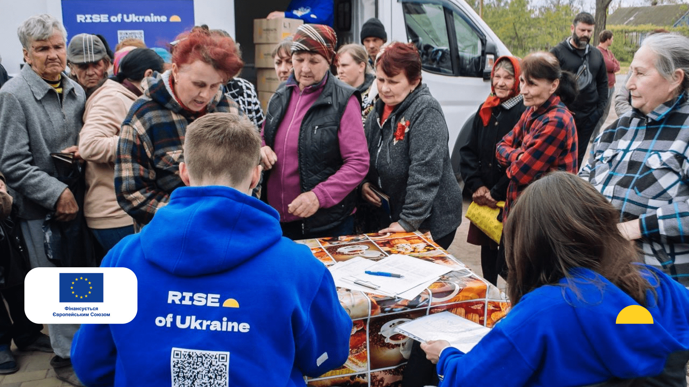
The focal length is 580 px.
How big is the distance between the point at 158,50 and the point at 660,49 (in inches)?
137

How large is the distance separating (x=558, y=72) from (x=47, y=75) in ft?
8.99

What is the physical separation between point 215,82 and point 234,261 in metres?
1.34

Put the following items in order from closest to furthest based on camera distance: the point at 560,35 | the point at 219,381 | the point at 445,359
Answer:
the point at 219,381, the point at 445,359, the point at 560,35

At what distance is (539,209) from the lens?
1.43 meters

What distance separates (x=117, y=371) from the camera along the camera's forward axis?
1.41m

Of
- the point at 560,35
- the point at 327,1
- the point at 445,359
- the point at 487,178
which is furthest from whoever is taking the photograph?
the point at 560,35

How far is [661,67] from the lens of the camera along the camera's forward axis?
2240 millimetres

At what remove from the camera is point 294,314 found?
1.37 metres

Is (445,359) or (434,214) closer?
(445,359)

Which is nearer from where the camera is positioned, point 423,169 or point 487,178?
point 423,169

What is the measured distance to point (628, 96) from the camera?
4.81 m

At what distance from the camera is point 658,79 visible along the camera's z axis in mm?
2250

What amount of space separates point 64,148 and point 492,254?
102 inches

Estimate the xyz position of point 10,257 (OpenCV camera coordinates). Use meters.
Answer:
(-1.74, 0.33, 3.02)

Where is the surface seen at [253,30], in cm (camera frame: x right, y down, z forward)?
(-105, -189, 671)

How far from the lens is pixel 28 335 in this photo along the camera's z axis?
3457mm

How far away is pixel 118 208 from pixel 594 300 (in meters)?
2.45

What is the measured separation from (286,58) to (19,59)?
81.7 inches

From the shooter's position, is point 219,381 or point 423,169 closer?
point 219,381

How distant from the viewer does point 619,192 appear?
2.35 metres

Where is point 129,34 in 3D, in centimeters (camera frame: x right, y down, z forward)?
(-186, -137, 499)

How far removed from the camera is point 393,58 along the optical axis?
111 inches
